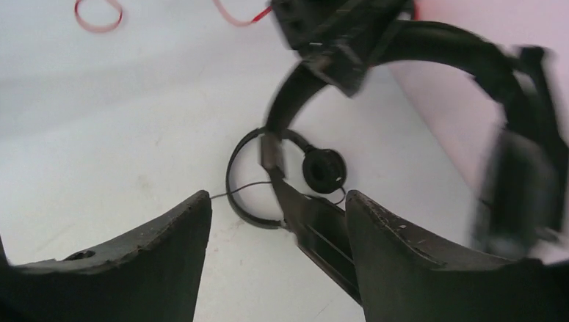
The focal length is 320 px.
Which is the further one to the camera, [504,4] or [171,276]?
[504,4]

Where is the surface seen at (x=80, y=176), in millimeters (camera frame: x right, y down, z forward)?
(-273, 21, 414)

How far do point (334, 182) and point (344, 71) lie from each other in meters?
0.270

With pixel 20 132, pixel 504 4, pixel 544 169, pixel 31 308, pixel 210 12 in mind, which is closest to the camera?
pixel 31 308

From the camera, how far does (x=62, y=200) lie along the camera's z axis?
396 millimetres

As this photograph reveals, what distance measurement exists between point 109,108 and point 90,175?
10.9cm

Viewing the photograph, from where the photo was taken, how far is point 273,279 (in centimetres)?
43.7

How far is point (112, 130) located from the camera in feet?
1.481

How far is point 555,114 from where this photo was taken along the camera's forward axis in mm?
179

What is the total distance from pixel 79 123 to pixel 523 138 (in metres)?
0.503

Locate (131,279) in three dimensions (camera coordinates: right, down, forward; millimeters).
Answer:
(-34, 27, 70)

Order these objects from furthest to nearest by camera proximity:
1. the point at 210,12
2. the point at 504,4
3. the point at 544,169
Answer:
the point at 210,12
the point at 504,4
the point at 544,169

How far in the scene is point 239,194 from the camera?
0.471 metres

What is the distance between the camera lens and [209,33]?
22.71 inches

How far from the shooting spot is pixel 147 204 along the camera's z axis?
0.426m

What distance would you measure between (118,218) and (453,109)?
59.5 cm

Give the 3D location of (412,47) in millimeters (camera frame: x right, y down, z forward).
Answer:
(83, -74, 204)

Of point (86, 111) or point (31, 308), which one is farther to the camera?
point (86, 111)

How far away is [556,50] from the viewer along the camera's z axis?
0.443 metres

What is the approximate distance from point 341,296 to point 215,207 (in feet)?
0.726

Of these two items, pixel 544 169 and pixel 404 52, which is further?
pixel 404 52

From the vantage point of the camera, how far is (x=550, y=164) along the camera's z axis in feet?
0.563

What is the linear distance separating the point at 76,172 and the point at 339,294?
40.1 cm
